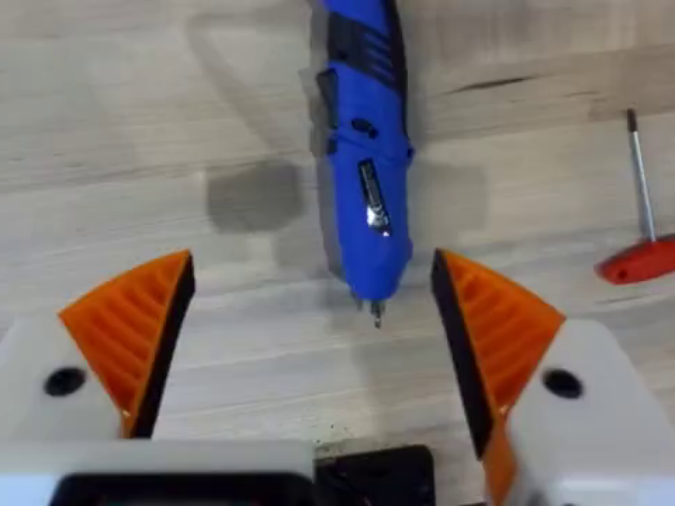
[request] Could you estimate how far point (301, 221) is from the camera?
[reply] 36.1 cm
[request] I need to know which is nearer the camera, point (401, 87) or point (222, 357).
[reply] Point (401, 87)
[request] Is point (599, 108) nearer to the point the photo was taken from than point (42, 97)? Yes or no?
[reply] No
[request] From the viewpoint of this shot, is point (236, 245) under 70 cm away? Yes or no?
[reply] Yes
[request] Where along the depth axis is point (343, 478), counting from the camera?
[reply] 41.6 cm
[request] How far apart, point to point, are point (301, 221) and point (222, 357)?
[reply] 12.1 cm
